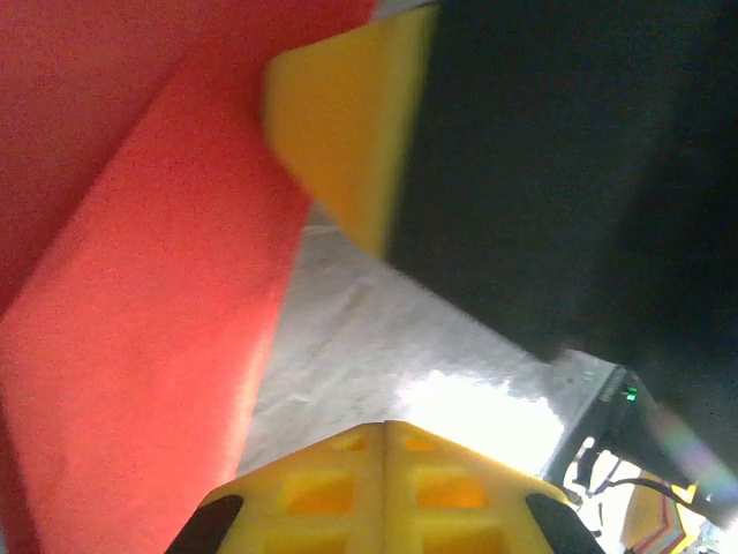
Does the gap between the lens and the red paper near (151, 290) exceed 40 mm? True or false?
True.
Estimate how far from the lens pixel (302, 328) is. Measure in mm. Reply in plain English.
The distance between the lens and pixel (302, 328) is 112 mm.
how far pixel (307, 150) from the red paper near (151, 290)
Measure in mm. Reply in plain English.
The 3D distance between pixel (307, 150) and the red paper near (151, 290) comes to 38 mm.
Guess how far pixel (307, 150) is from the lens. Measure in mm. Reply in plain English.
The range from the camera to pixel (307, 150) is 77 mm.
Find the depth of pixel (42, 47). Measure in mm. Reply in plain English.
Pixel (42, 47) sits 63 mm from the camera.
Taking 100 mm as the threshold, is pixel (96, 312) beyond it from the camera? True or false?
False.
